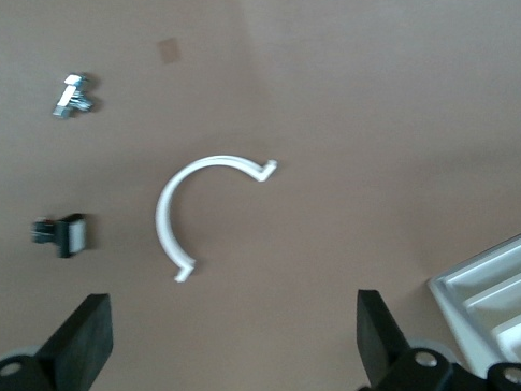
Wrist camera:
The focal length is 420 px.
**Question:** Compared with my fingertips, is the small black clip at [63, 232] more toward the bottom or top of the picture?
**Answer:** top

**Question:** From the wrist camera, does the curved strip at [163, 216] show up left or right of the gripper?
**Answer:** left

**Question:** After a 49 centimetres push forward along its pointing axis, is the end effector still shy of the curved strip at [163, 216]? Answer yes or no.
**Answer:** no

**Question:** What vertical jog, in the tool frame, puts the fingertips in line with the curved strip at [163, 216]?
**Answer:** down 6.5 centimetres

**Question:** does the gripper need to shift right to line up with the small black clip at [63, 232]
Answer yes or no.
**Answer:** no

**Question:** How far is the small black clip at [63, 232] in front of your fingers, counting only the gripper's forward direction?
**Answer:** 34.8 centimetres

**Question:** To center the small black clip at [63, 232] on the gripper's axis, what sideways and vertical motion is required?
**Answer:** left 23.8 centimetres and down 8.0 centimetres

